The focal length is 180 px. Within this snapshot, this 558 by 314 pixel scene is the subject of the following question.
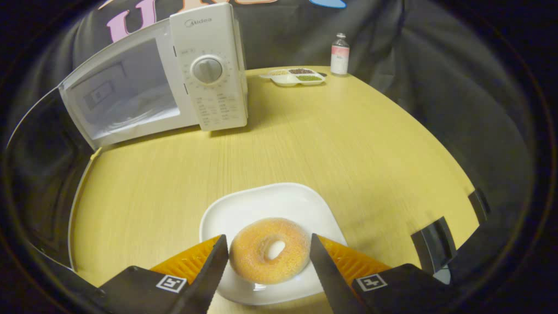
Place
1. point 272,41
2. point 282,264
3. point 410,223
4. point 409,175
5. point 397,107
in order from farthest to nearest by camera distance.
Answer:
point 272,41 > point 397,107 > point 409,175 > point 410,223 > point 282,264

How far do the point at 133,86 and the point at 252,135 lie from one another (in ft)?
1.504

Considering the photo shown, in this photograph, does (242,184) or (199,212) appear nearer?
(199,212)

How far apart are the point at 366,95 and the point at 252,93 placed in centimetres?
31.3

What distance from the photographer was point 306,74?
0.487 m

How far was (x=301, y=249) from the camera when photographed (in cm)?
13.2

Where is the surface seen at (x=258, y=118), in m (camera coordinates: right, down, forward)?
(-0.040, -0.085, 0.331)

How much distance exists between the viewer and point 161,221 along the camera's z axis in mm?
174

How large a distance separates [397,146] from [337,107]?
16.3 cm

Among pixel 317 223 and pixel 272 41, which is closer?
pixel 317 223

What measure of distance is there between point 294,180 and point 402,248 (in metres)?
0.173

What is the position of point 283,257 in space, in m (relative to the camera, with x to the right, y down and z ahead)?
(0.005, 0.096, 0.125)

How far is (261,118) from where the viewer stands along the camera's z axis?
331mm

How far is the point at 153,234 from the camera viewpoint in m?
0.159

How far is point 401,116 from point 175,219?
508mm

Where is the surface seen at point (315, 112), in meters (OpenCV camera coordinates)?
(0.074, -0.104, 0.343)

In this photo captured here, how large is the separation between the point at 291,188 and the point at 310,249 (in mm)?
84

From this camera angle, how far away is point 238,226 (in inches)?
6.78

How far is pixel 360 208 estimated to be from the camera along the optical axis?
185 mm

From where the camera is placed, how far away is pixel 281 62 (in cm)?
59.7

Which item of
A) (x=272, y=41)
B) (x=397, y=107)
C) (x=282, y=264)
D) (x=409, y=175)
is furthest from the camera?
(x=272, y=41)

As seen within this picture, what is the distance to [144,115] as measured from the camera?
0.920 feet

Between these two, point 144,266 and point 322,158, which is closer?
point 144,266
